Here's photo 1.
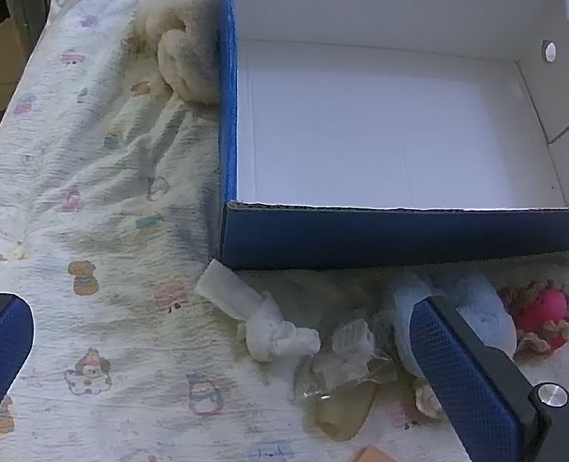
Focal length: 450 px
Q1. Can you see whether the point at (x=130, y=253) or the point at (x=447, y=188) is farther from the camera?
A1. the point at (x=447, y=188)

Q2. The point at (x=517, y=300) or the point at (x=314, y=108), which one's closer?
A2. the point at (x=517, y=300)

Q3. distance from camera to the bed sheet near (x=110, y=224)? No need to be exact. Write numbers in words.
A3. thirty-one centimetres

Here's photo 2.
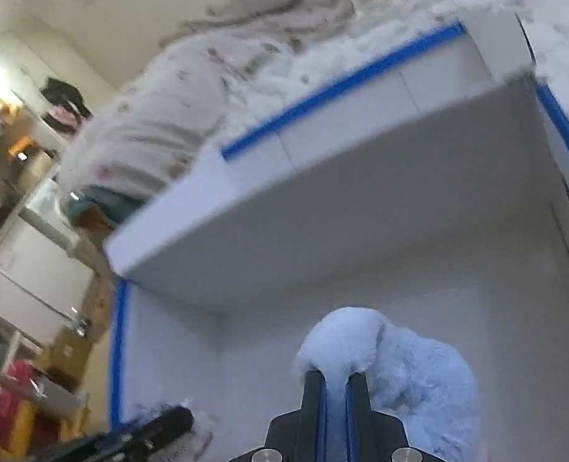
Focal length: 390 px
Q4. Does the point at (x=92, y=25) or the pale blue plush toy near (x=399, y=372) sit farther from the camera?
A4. the point at (x=92, y=25)

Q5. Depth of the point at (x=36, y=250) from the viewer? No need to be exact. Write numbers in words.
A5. two hundred forty centimetres

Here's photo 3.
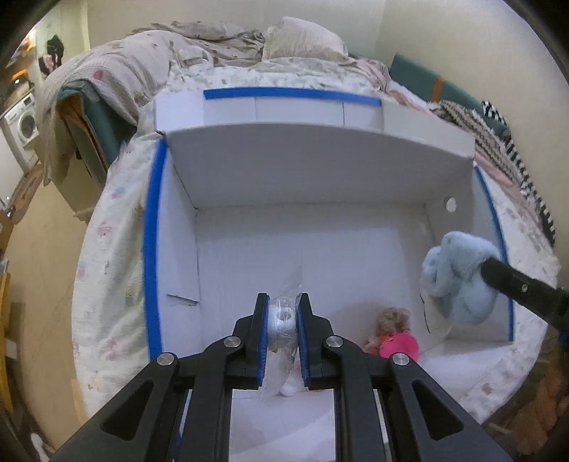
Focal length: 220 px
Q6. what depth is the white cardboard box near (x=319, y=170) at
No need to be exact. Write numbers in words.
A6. twenty centimetres

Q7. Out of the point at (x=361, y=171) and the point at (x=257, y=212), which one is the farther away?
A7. the point at (x=257, y=212)

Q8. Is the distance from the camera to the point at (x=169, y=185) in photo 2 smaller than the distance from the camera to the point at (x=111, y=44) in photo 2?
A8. yep

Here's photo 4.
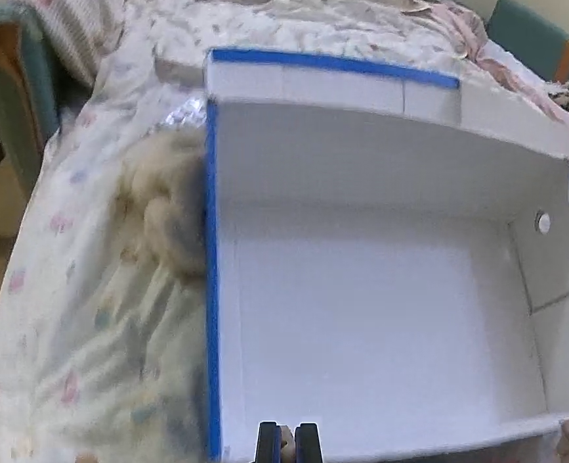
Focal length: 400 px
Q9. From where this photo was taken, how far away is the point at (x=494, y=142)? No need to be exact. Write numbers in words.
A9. thirty-one centimetres

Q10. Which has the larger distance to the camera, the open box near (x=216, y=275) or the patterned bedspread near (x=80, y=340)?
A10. the patterned bedspread

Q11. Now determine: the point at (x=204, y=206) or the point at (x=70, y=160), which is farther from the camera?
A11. the point at (x=70, y=160)

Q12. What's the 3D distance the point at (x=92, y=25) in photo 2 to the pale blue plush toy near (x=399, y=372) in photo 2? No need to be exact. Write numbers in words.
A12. one hundred ninety-seven centimetres

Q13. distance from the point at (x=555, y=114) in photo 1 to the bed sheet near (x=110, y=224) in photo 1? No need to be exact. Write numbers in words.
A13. forty-three centimetres

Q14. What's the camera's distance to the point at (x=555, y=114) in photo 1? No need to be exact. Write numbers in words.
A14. thirty-nine centimetres

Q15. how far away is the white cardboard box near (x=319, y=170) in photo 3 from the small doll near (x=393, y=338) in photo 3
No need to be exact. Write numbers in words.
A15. nineteen centimetres

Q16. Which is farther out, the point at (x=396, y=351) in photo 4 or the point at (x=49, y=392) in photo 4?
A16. the point at (x=396, y=351) in photo 4

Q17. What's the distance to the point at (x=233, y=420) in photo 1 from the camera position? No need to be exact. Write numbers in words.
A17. twenty-five centimetres

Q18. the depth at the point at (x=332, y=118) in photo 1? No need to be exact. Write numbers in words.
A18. thirty-seven centimetres

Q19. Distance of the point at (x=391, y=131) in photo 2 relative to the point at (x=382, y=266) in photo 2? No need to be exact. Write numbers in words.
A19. fourteen centimetres

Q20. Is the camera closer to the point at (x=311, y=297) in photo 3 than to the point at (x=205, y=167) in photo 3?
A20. nope

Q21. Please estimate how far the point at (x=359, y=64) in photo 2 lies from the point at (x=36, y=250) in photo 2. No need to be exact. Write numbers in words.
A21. two hundred sixty-two centimetres

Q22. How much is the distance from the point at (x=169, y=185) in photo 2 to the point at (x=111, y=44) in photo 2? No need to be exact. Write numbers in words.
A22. one hundred thirty-seven centimetres

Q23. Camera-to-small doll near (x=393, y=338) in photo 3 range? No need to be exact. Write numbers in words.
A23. nineteen centimetres

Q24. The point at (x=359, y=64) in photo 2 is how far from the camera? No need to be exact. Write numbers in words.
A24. sixty-nine centimetres

